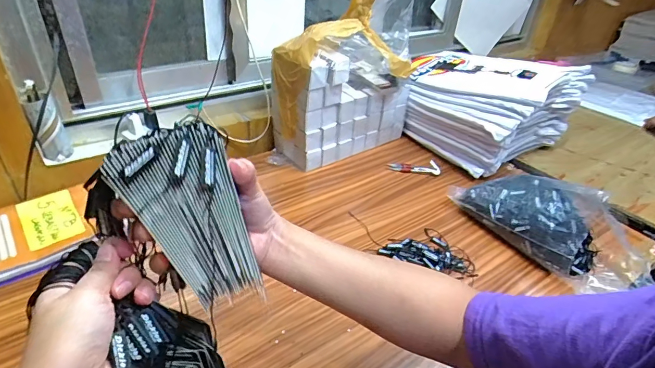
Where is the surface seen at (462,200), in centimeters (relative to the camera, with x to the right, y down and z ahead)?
(24.2, 3.0, 71.2)

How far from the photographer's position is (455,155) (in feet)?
2.759

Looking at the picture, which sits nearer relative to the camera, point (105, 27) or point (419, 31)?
point (105, 27)

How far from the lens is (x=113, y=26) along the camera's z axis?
69.6 cm

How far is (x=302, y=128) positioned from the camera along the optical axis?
2.512 ft

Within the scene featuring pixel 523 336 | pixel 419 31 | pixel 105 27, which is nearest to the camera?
pixel 523 336

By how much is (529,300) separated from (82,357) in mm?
327

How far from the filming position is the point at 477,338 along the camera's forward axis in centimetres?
34.1

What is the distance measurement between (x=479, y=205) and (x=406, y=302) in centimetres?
38.3

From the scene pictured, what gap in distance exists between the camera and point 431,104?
0.838 meters

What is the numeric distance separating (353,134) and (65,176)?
0.533 metres

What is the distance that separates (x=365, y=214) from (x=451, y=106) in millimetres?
298

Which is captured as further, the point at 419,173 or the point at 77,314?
the point at 419,173

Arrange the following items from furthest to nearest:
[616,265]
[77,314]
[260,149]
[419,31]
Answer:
1. [419,31]
2. [260,149]
3. [616,265]
4. [77,314]

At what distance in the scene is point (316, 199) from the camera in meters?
0.733

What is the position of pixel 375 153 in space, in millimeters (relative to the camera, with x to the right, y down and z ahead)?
(106, -67, 876)

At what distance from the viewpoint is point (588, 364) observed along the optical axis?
25.5 centimetres

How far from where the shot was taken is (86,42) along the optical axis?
26.22 inches

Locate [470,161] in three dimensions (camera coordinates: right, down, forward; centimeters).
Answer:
(29.1, -4.6, 81.2)

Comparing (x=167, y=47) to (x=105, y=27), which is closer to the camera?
(x=105, y=27)

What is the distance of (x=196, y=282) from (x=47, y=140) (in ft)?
1.745

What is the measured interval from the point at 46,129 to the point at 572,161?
1.023m

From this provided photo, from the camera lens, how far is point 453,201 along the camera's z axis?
0.734m
